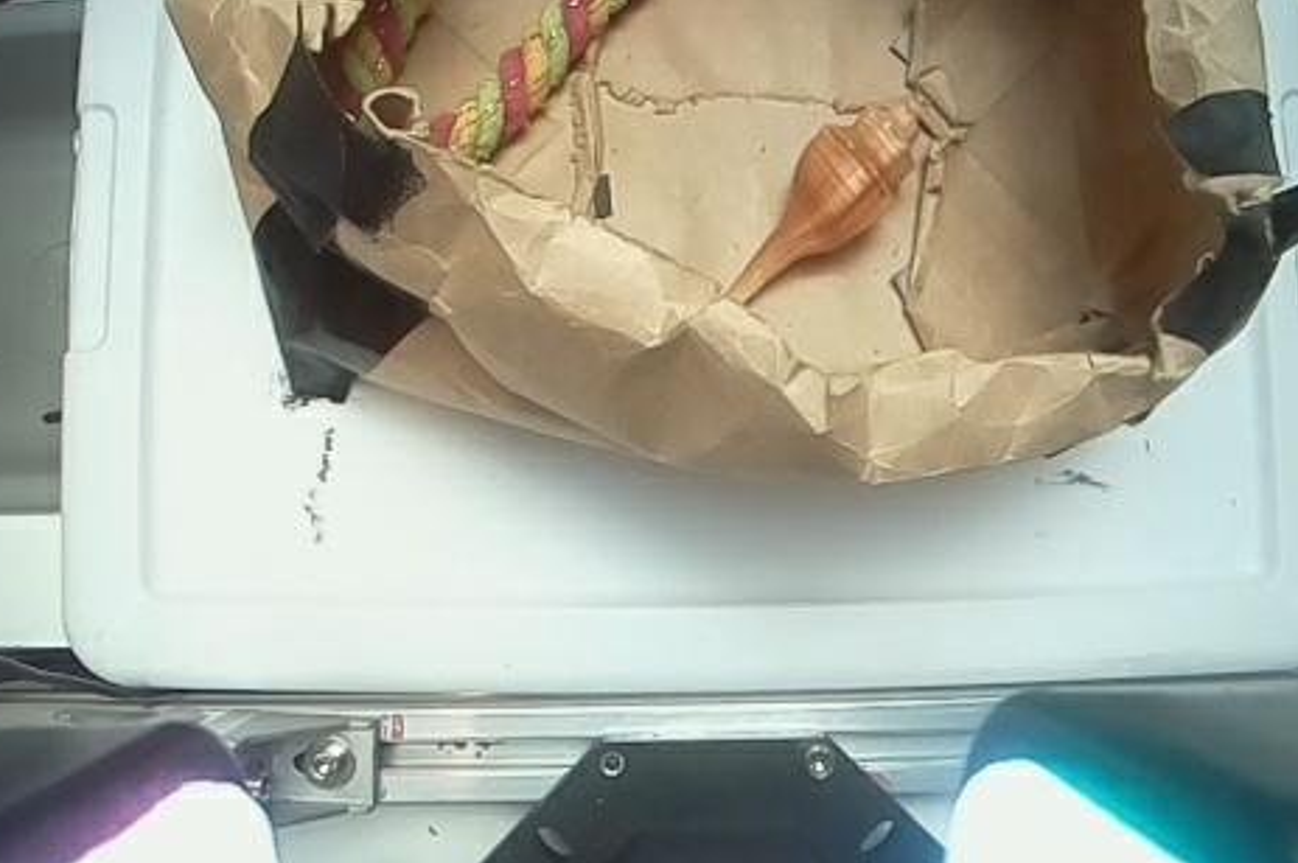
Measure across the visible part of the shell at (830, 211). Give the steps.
True span ~ 2.6 cm
Opposite edges: (791, 189), (864, 231)
Apparent span = sqrt((864 - 791)**2 + (231 - 189)**2) = 84 px
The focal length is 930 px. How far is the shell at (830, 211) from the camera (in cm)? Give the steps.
Depth = focal length * true span / apparent span = 930 * 2.6 / 84 = 28.8 cm
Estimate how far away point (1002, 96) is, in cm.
29.6
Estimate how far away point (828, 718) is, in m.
0.282
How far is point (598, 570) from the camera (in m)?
0.286
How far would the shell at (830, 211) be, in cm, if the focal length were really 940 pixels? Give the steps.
Depth = focal length * true span / apparent span = 940 * 2.6 / 84 = 29.1 cm
